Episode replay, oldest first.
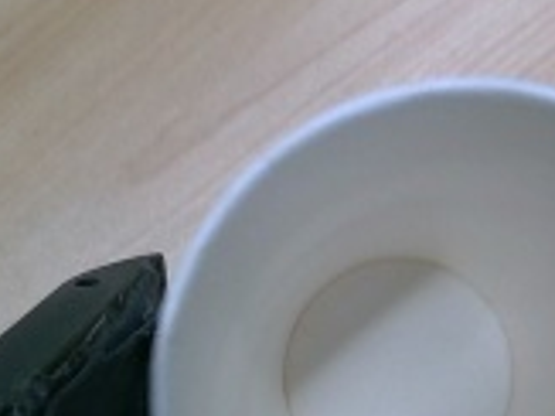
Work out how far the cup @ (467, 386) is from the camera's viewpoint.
6.6 inches.
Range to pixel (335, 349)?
6.7 inches.
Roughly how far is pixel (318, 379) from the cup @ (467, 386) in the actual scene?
1.4 inches.
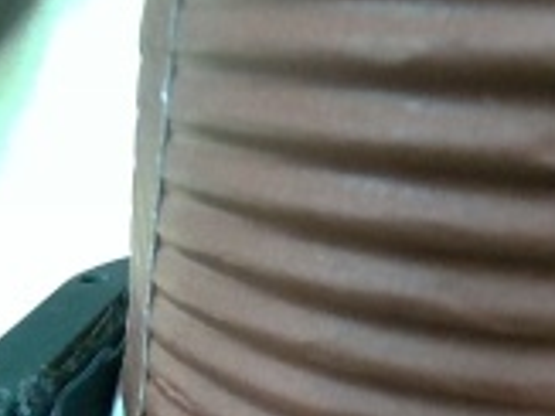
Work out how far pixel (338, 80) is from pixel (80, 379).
1.9 inches.
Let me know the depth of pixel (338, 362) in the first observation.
6.7 inches.
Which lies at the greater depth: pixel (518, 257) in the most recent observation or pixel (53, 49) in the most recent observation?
Pixel (53, 49) in the most recent observation.
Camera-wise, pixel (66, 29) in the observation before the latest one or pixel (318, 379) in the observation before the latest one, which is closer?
Pixel (318, 379) in the observation before the latest one.
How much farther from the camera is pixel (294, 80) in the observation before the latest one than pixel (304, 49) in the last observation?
5.6 inches.
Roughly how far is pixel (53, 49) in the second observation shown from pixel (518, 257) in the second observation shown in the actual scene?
5.9 inches.
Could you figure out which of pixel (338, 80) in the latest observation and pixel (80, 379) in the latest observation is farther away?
Pixel (80, 379) in the latest observation.
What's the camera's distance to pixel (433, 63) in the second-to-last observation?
7.4 inches.
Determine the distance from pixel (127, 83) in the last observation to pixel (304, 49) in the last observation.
5.1 inches.
